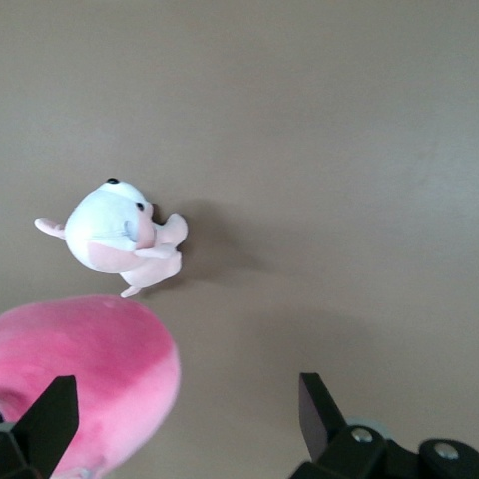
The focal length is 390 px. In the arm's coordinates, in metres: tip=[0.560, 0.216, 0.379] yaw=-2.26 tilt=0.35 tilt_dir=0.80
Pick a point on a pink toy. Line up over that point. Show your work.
Pink toy: pixel (108, 341)
Spot straight below the gripper: (300, 260)
Offset right in the picture ≈ -0.093 m
Offset up in the picture ≈ -0.018 m
Picture right, in the arm's axes = (cos(yaw), sin(yaw)) = (cos(-2.26), sin(-2.26)) = (-0.636, -0.772)
Picture up, in the arm's axes = (-sin(yaw), cos(yaw)) = (0.772, -0.636)
Move = offset right × picture right + offset up × picture up = -0.093 × (-0.636, -0.772) + (-0.018) × (0.772, -0.636) = (0.045, 0.083) m
Target = tip + move = (0.560, 0.216) + (0.045, 0.083) = (0.605, 0.299) m
Distance to move = √(0.045² + 0.083²) = 0.094 m
Lined up before the move (within 0.02 m)? 0.094 ≥ 0.02, so no
